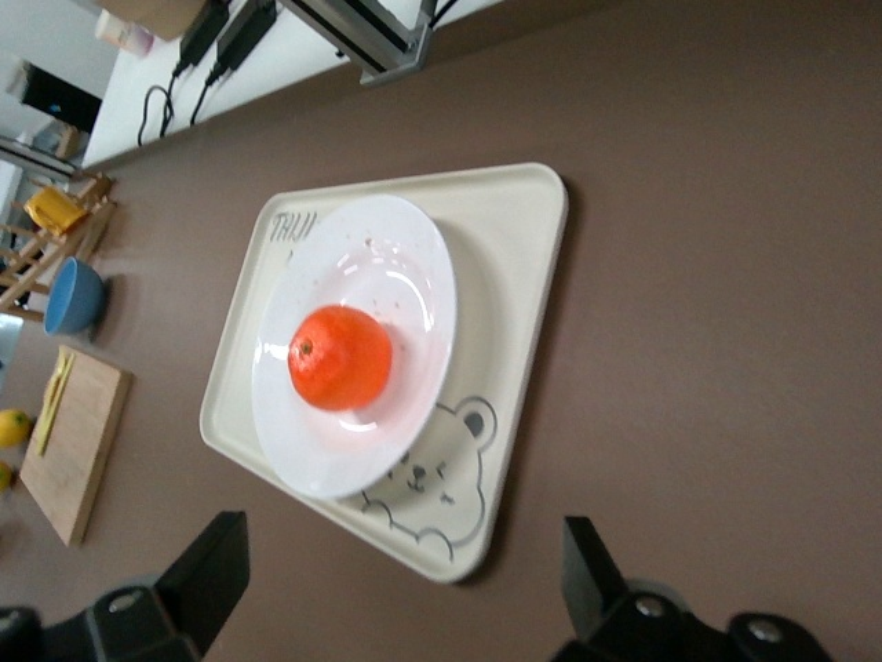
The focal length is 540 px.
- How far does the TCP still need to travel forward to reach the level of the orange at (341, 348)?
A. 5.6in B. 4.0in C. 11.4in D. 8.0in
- D
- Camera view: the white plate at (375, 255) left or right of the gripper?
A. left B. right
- A
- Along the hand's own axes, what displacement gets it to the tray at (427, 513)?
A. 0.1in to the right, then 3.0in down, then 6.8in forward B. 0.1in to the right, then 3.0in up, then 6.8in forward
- A
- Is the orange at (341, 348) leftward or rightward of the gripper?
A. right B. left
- B
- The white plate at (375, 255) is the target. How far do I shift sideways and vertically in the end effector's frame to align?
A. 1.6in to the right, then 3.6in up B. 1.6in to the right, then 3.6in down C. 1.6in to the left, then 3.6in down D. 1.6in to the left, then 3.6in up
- D
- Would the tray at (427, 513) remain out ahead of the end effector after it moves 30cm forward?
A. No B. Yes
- A
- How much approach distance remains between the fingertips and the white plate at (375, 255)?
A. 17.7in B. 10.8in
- B
